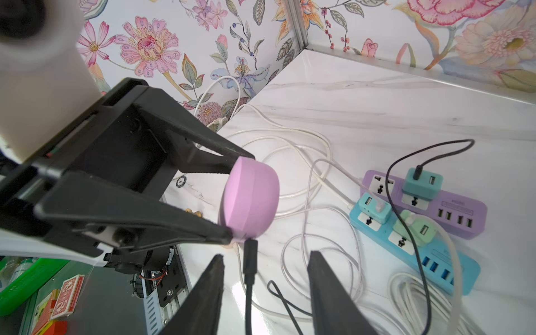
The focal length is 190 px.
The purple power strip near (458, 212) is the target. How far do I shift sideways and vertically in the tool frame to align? Shift 11.3 inches to the right and 3.9 inches down.
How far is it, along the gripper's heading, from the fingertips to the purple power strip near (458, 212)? 6.1 inches ahead.
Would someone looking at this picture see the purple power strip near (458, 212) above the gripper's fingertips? Yes.
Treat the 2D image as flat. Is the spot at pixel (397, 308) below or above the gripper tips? The spot at pixel (397, 308) appears below the gripper tips in the 2D image.
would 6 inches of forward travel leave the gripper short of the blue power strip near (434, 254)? No.
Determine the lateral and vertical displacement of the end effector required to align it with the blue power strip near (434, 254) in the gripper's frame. To line the gripper up with the blue power strip near (434, 254) in its own frame, it should move 9.5 inches to the right and 5.5 inches down.
